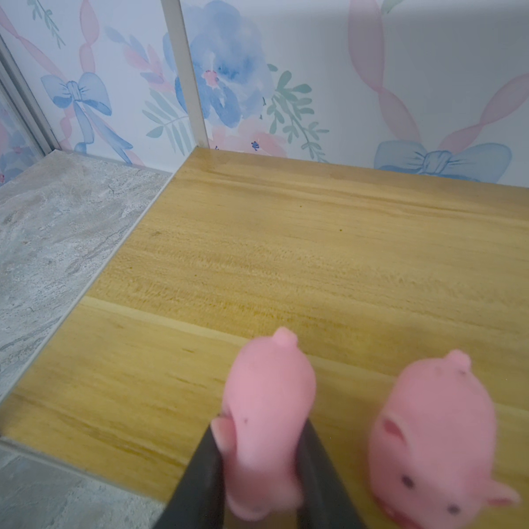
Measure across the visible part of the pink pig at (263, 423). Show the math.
Real span: about 2.6 cm
Edges: (215, 417), (302, 429)
Span in the image = sqrt((302 - 215)^2 + (429 - 417)^2) = 88 px
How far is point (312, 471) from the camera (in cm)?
6.9
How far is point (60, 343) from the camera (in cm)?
13.2
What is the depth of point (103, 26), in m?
0.408
